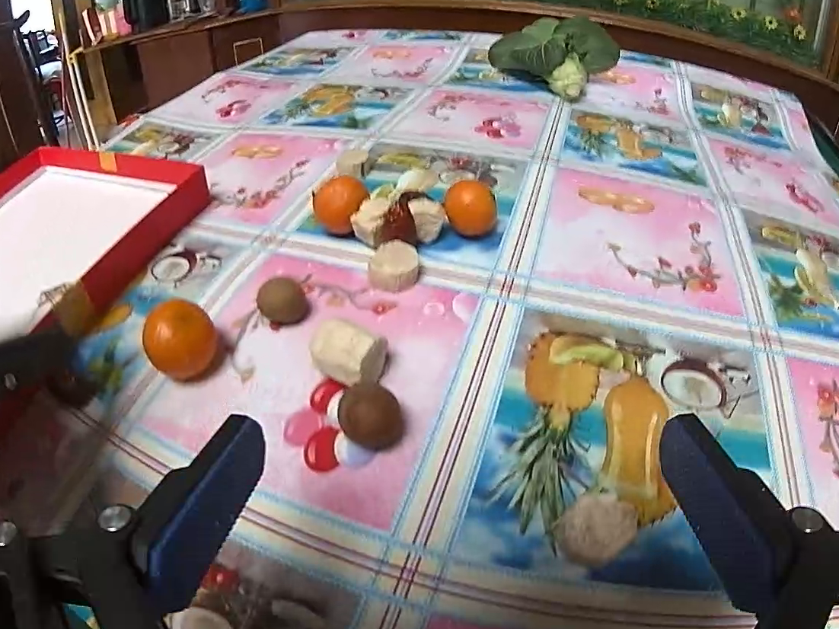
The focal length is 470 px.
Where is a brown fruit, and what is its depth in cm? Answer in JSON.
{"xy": [369, 413], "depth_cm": 15.7}
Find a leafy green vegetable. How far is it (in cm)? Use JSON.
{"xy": [554, 52], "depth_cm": 43.8}
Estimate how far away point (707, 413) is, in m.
0.177
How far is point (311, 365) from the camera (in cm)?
19.5
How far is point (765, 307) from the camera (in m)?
0.228
